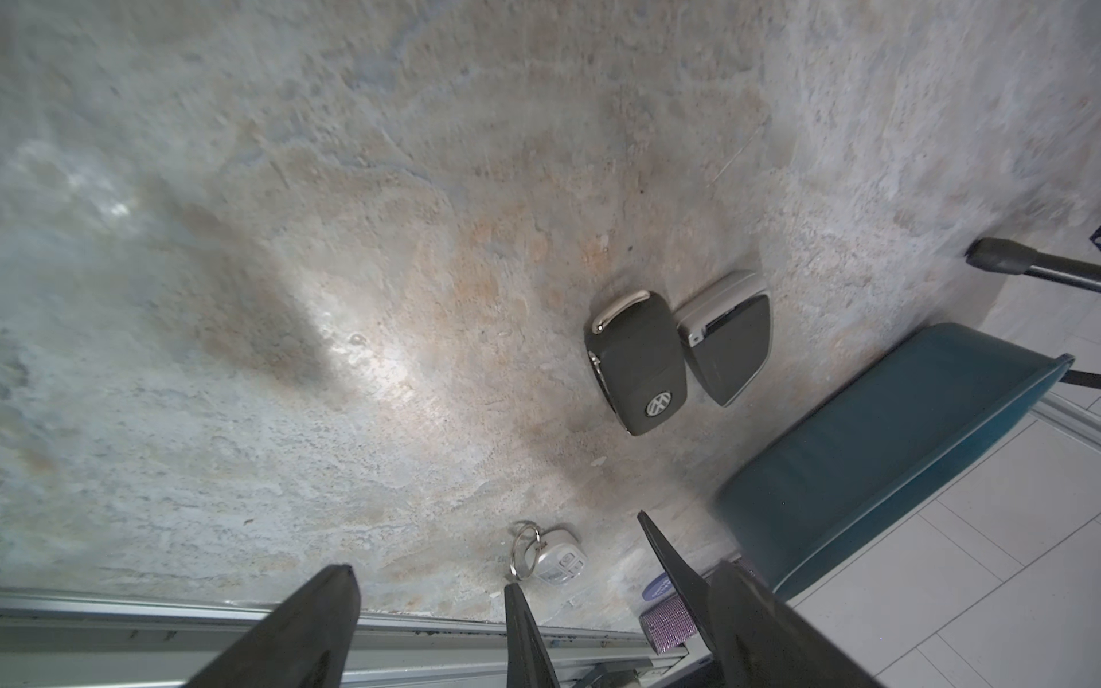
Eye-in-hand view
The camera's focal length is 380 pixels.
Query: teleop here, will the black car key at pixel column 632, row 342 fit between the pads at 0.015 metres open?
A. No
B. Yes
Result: A
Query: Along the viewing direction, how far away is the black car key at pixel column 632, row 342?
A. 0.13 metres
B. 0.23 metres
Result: A
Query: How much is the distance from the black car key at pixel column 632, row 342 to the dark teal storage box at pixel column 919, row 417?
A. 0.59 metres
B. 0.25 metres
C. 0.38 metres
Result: B
